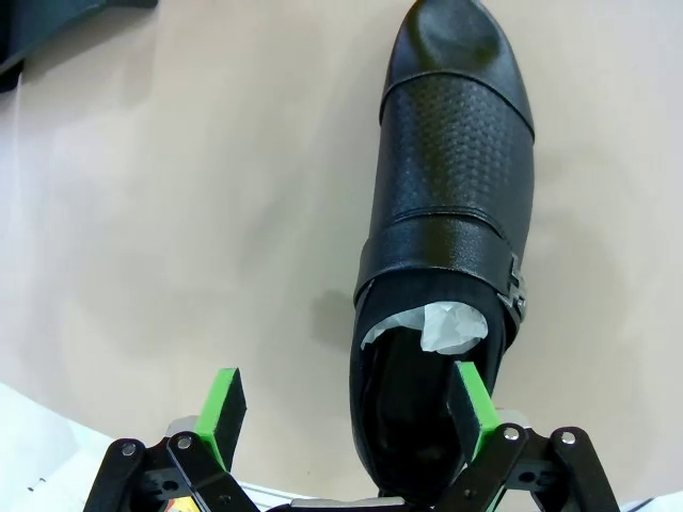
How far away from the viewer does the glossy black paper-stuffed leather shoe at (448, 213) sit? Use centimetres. 14.8 centimetres
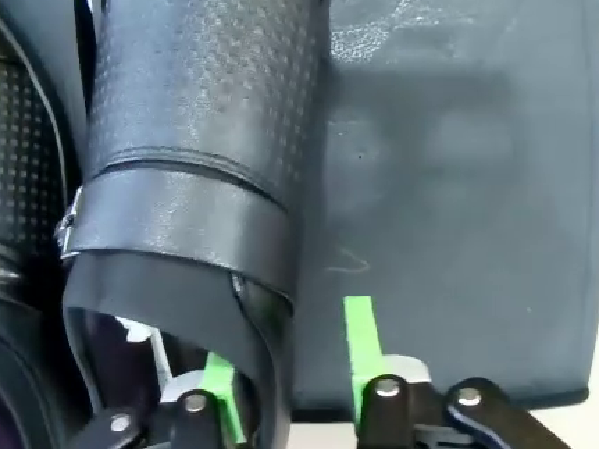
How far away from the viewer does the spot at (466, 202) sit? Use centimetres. 19.7 centimetres
